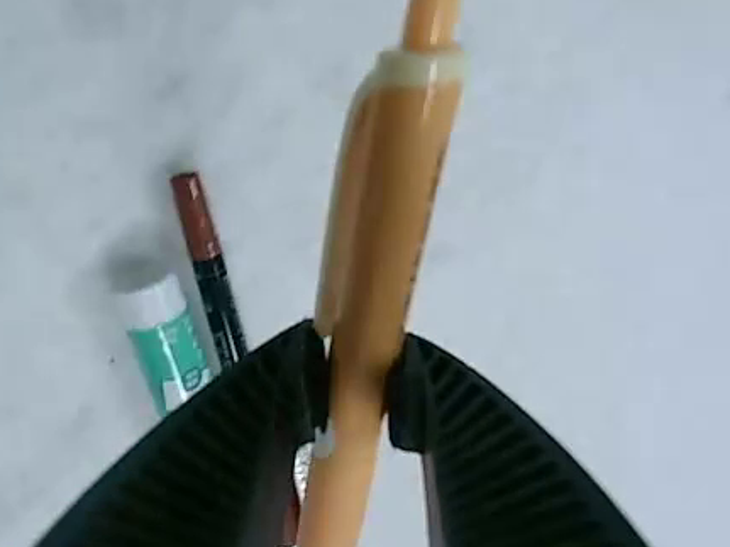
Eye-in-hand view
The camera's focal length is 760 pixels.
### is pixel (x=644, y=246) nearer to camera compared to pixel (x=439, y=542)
no

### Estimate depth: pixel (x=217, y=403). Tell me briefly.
Around 11.5 cm.

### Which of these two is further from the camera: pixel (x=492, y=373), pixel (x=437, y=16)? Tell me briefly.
Pixel (x=492, y=373), I'd say.

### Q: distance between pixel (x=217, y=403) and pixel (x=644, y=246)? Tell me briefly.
approx 23.0 cm

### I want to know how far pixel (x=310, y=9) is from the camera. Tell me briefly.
About 23.3 cm from the camera.

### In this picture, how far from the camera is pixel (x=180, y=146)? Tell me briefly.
It's 23.1 cm away.

